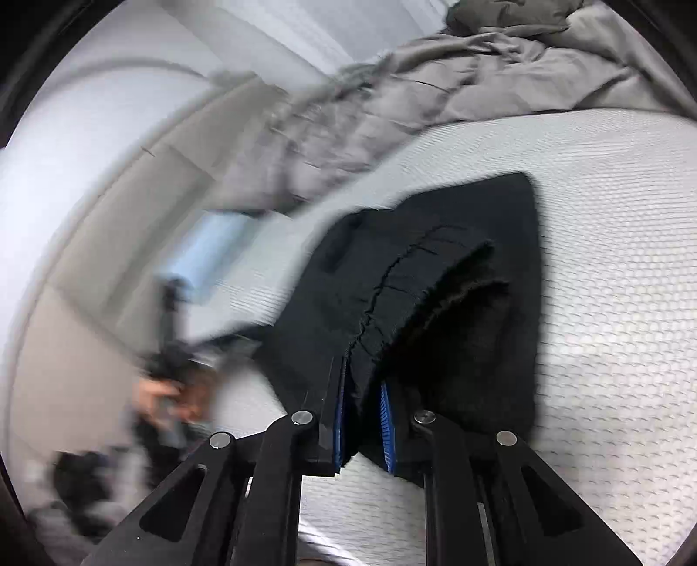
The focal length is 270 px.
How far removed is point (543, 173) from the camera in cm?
23.9

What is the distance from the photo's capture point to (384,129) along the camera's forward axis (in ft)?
1.728

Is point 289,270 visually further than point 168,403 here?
Yes

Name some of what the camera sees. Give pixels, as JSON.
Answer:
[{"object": "black pants", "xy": [435, 314]}]

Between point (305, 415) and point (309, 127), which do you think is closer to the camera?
point (305, 415)

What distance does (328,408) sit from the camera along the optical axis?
8.4 centimetres

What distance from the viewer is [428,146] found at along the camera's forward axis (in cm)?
45.6

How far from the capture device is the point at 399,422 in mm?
77

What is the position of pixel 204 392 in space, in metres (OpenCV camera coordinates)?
(-0.221, 0.130, 0.326)

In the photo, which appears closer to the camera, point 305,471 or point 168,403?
point 305,471

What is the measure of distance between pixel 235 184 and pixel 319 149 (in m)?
0.350

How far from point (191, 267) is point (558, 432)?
972 mm

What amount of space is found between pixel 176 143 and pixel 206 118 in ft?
0.946

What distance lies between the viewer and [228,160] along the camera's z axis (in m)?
0.812

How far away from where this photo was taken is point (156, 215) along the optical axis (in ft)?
3.139

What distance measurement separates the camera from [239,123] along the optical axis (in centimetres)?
130.4

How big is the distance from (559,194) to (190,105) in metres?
1.810

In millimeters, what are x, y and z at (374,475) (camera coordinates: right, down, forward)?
(14, 139, 183)
